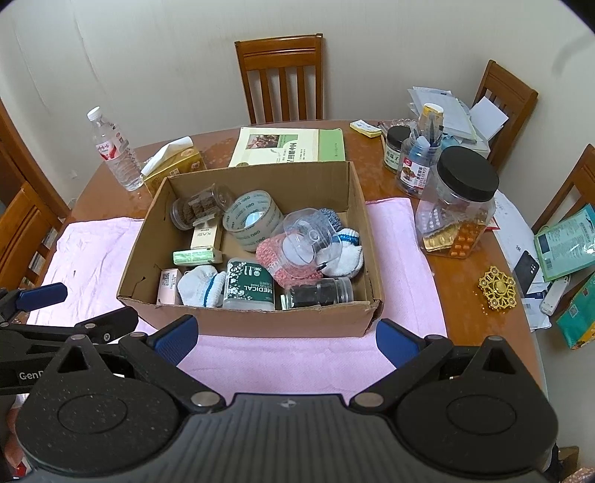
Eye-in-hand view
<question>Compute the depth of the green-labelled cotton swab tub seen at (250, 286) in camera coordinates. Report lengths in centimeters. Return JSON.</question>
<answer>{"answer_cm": 33.2}</answer>
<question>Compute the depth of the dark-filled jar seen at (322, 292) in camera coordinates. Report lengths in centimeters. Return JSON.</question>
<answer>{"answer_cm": 30.5}</answer>
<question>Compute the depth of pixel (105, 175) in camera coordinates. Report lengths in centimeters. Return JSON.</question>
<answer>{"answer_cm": 62.6}</answer>
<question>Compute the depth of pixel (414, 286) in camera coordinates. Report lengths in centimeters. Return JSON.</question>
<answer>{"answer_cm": 36.0}</answer>
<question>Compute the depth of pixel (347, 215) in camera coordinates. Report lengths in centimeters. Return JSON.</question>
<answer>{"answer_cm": 43.9}</answer>
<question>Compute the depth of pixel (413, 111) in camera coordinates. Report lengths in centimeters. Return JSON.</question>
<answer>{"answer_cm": 103.9}</answer>
